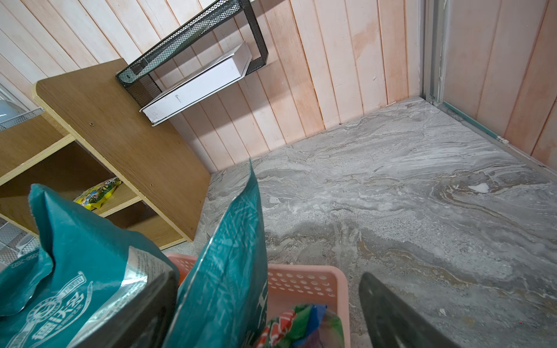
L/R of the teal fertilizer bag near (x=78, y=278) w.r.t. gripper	left
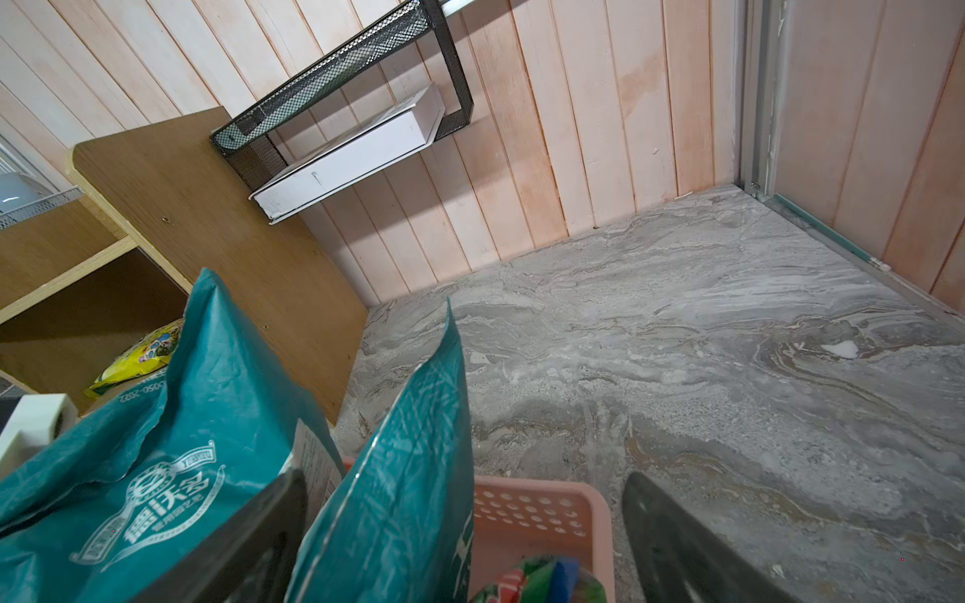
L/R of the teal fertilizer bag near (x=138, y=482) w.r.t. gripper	left
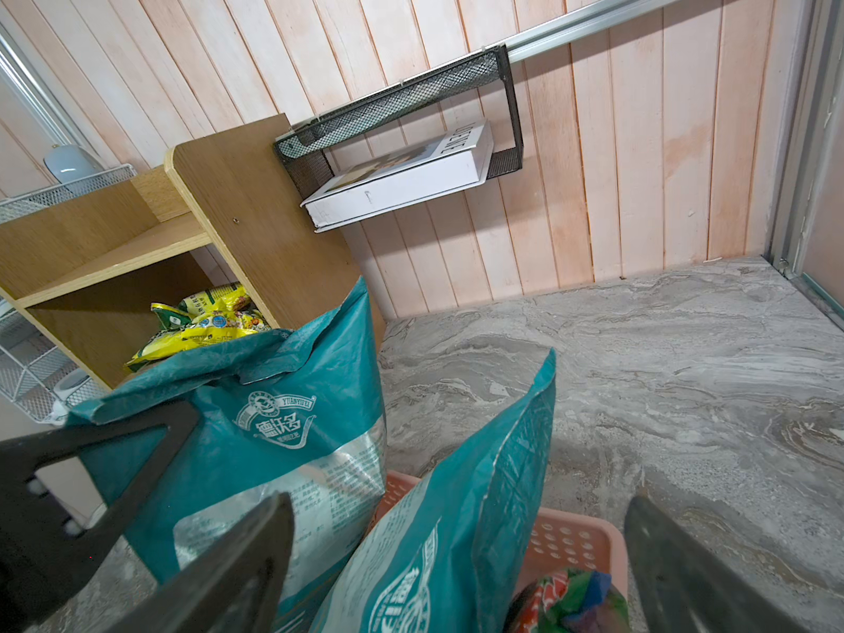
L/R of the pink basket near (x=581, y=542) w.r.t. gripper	right
